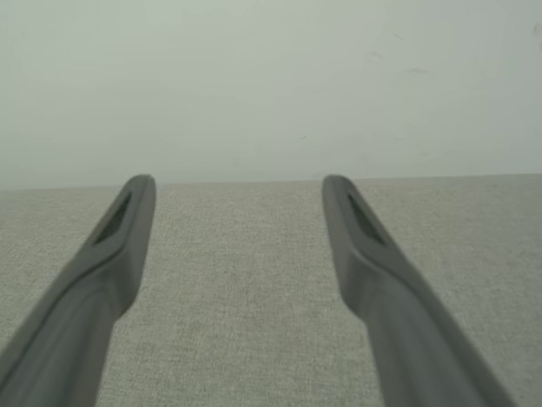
[request] Estimate depth: the spot at (502, 232).
1) 27.8 inches
2) 14.1 inches
[reply] 2
[request] Depth to the spot at (277, 138), please.
1) 36.5 inches
2) 25.5 inches
[reply] 2
[request] Identify the one closer to the camera: the spot at (285, 98) or the spot at (452, 378).
1) the spot at (285, 98)
2) the spot at (452, 378)
[reply] 2
[request] i need the depth for the spot at (182, 318)
1) 11.5 inches
2) 2.4 inches
3) 5.3 inches
[reply] 1
[request] How far does the spot at (277, 138) sit from the spot at (184, 300)?
1) 7.3 inches
2) 3.5 inches
3) 15.3 inches
4) 31.9 inches
[reply] 3
[request] the depth at the spot at (392, 35)?
1) 22.1 inches
2) 44.4 inches
3) 11.0 inches
[reply] 1
[request] How far apart are the spot at (392, 35) and the spot at (452, 378) in real space, point to point?
1) 22.5 inches
2) 11.8 inches
[reply] 1
[request] what is distance of the spot at (184, 300) to the camera
1) 12.1 inches
2) 6.6 inches
[reply] 1
